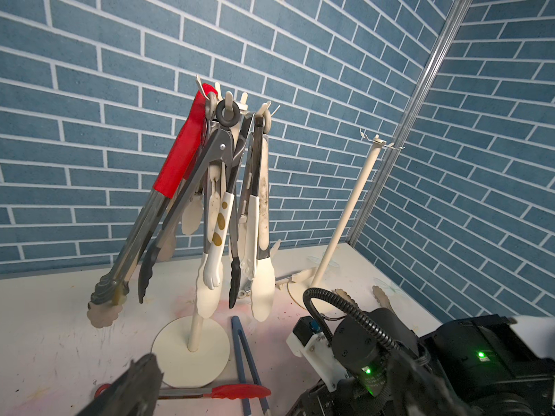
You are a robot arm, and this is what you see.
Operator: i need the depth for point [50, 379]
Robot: The depth is 0.324 metres.
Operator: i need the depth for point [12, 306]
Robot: The depth is 0.394 metres.
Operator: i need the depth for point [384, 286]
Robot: The depth is 0.792 metres.
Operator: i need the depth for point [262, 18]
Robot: The depth is 0.506 metres.
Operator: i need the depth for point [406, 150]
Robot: The depth is 0.882 metres.
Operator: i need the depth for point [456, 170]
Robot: The depth is 0.758 metres.
